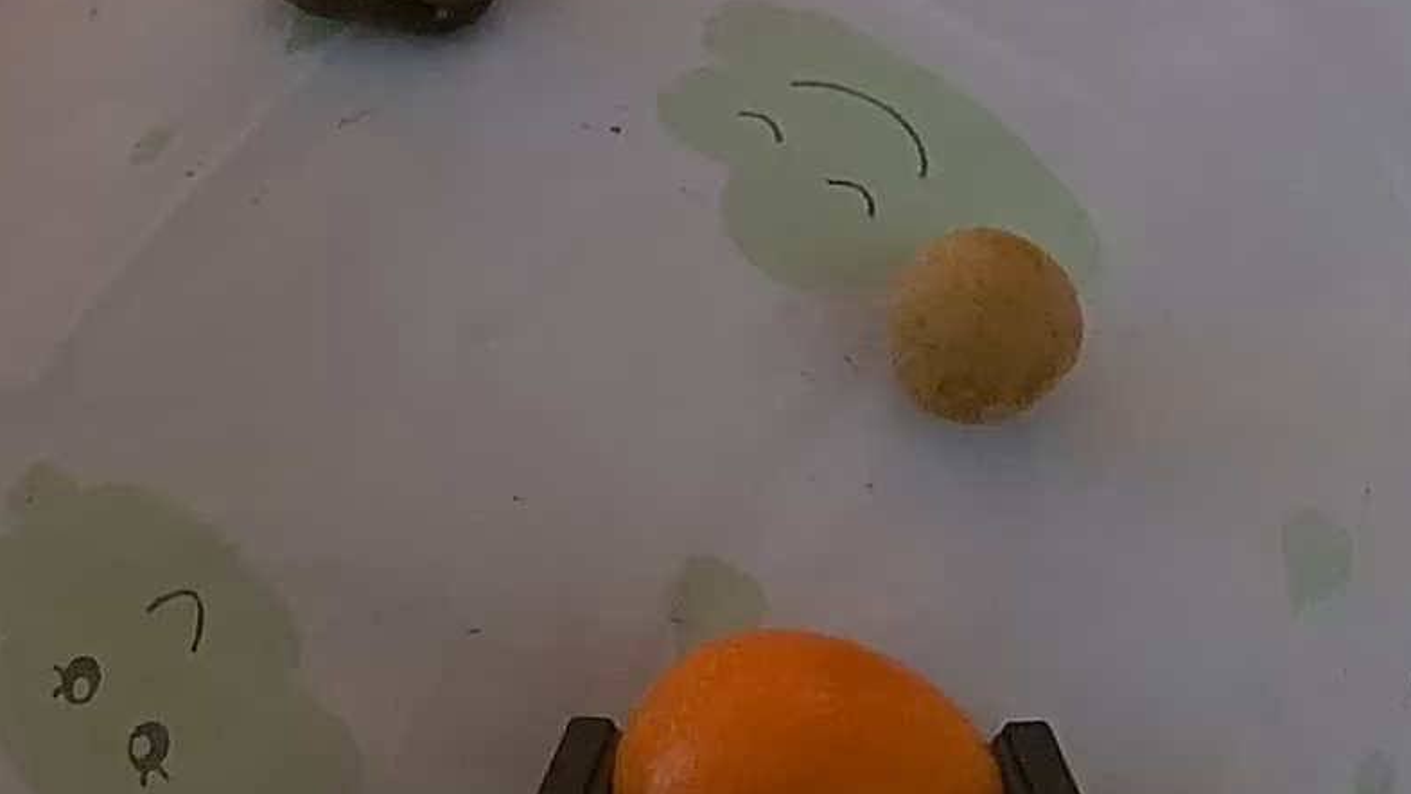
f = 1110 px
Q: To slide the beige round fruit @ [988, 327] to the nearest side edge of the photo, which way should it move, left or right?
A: Right
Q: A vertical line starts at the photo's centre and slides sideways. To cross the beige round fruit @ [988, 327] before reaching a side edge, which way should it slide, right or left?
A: Right
